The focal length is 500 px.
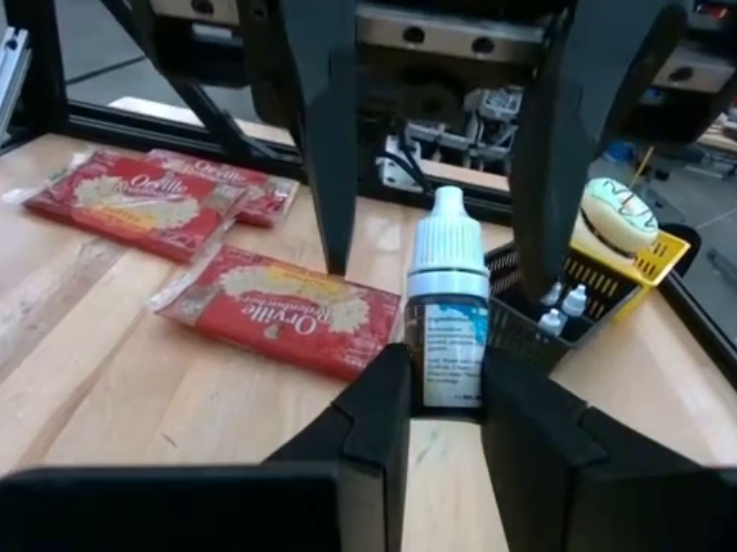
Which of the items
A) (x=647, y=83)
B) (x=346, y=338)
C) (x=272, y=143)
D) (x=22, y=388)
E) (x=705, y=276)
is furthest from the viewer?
(x=705, y=276)

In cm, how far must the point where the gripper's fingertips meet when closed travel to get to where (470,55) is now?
9.3

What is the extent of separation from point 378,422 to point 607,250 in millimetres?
450

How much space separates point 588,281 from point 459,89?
0.36 meters

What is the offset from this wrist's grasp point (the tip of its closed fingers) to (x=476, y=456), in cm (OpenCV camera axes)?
(5.2, 9.4, 19.8)

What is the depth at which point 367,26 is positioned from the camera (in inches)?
5.43

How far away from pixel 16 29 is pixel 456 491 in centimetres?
61.1

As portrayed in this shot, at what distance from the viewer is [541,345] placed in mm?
349

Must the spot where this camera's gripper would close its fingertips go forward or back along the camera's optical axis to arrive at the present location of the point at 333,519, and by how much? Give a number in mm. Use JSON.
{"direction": "back", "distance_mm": 73}

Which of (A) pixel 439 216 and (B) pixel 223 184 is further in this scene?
(B) pixel 223 184

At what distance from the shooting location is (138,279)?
1.294 ft

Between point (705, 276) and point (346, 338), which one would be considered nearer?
point (346, 338)

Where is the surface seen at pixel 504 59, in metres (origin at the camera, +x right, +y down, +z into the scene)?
(0.040, -0.064, 0.144)

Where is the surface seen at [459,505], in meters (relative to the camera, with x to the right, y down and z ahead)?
(0.052, 0.129, 0.274)

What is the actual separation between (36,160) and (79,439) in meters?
0.38

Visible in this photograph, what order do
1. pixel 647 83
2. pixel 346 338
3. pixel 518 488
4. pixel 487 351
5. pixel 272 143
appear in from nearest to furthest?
pixel 518 488 → pixel 487 351 → pixel 647 83 → pixel 346 338 → pixel 272 143

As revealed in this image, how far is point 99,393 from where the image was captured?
298mm

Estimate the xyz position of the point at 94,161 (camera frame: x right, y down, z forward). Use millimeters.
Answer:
(-265, -111, 492)

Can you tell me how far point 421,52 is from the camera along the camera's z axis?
0.15 meters

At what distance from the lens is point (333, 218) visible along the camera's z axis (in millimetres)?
99

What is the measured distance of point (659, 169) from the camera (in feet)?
12.02

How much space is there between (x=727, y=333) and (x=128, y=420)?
1.672 feet

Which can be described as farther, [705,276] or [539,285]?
[705,276]

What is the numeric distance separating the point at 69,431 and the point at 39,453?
0.056ft

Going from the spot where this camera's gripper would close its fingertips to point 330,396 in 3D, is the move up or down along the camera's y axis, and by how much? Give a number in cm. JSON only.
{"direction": "down", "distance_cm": 6.0}

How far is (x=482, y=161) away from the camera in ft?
7.24

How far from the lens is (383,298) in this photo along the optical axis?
401 millimetres
